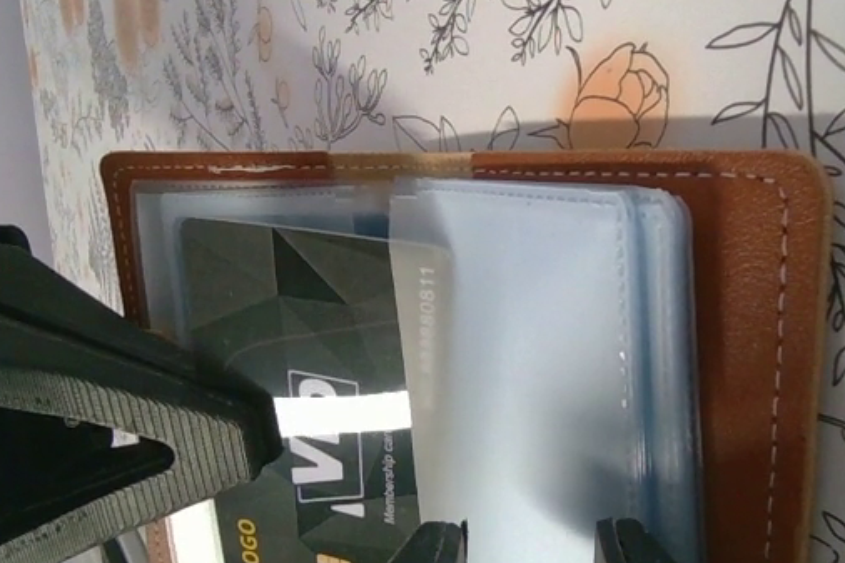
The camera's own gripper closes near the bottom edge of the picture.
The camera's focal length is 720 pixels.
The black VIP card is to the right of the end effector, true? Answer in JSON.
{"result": false}
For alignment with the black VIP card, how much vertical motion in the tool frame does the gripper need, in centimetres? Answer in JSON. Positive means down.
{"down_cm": -1.7}
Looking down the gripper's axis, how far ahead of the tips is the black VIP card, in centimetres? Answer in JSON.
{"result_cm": 4.9}
